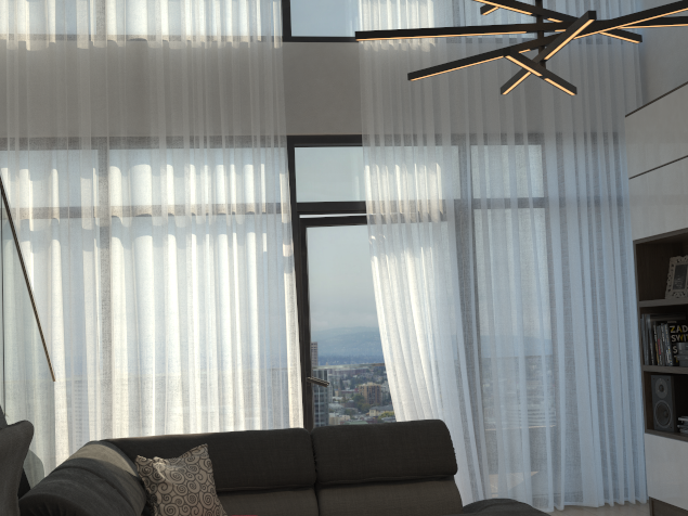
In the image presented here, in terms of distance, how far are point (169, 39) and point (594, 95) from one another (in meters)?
2.81

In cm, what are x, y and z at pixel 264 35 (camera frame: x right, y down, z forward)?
(-50, -140, 608)

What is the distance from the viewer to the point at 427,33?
3.10 meters

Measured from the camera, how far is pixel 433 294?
6.04m

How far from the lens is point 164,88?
6.00 m

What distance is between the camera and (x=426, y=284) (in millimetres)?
6108

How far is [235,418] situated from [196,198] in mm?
1369

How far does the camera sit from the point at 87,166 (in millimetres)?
5851

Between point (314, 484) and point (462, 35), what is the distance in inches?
87.2

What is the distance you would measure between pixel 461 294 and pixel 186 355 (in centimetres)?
178

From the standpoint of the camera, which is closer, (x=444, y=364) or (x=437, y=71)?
(x=437, y=71)

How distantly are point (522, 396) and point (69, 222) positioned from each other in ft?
9.96

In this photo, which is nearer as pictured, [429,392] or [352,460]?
[352,460]

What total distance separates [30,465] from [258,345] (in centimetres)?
230

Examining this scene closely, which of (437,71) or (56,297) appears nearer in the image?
(437,71)

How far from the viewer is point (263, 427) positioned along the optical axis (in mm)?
5877

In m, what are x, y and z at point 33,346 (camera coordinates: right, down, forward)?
(-1.24, 0.35, 3.88)

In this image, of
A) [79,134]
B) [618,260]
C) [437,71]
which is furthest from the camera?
[618,260]

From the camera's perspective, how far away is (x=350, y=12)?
649 centimetres

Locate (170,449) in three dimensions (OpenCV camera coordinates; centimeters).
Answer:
(-77, 85, 428)

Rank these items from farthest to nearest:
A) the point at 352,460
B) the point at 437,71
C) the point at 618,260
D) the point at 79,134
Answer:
1. the point at 618,260
2. the point at 79,134
3. the point at 352,460
4. the point at 437,71

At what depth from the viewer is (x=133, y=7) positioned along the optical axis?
615cm

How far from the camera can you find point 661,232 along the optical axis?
18.2 feet
